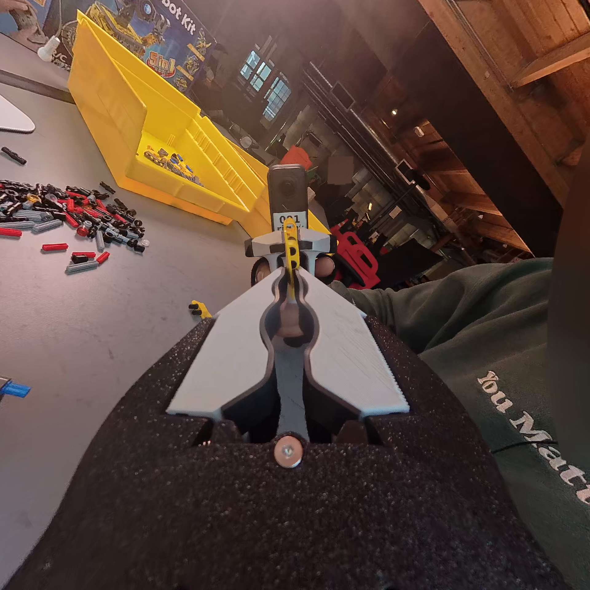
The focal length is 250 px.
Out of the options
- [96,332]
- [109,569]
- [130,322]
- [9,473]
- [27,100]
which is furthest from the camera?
[27,100]

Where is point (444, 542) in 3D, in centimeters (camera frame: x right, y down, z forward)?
(2.5, 4.1, 4.1)

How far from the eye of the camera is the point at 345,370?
0.07m

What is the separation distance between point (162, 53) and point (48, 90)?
26.5 centimetres

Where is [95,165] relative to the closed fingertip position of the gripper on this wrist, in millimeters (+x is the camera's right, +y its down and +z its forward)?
(-250, -147, 156)

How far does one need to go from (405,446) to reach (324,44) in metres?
5.43

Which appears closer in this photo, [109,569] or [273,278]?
[109,569]

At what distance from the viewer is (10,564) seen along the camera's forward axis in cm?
9.4

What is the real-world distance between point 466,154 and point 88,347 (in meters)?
4.51

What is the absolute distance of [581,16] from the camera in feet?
7.17

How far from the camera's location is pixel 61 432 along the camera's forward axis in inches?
5.05

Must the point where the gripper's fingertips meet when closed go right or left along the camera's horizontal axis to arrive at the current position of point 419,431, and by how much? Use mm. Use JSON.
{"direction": "right", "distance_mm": 30}

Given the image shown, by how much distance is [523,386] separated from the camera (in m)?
0.23

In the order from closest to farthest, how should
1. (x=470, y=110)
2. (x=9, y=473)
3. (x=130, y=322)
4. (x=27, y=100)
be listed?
(x=9, y=473)
(x=130, y=322)
(x=27, y=100)
(x=470, y=110)

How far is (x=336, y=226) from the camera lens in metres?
4.58

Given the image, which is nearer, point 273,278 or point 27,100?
point 273,278

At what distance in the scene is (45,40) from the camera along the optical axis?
40.0 cm

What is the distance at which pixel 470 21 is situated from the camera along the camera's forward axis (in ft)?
8.88

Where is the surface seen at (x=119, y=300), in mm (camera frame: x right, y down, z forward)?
(-145, 4, 205)

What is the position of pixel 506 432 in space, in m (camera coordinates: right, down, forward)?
(0.178, 0.116, 0.208)

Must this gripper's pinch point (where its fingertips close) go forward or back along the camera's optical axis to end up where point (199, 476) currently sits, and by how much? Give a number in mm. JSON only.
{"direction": "back", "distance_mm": 104}

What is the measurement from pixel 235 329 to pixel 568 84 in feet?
14.80

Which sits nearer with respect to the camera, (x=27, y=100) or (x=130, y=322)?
(x=130, y=322)

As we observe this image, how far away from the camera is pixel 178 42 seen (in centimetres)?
50.8

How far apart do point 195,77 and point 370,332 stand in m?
0.76

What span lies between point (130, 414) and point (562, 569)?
252mm

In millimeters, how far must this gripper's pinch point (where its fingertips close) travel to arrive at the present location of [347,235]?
1474
